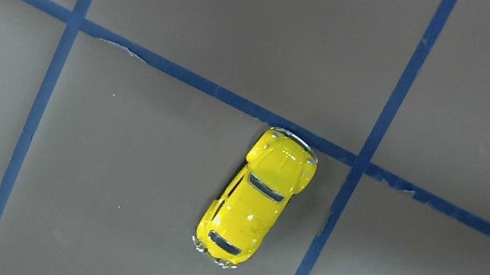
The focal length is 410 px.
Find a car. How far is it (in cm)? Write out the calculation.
Position in the image: (279, 167)
Edge pixels: (209, 257), (301, 139)
Apparent size = √((301 - 209)² + (257 - 139)²) = 150 px
Physical size ≈ 10.3 cm
Distance from the camera = focal length × physical size / apparent size = 410 × 10.3 / 150 = 28.2 cm
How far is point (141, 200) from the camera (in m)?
0.292
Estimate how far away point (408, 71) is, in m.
0.273
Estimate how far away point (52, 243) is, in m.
0.299
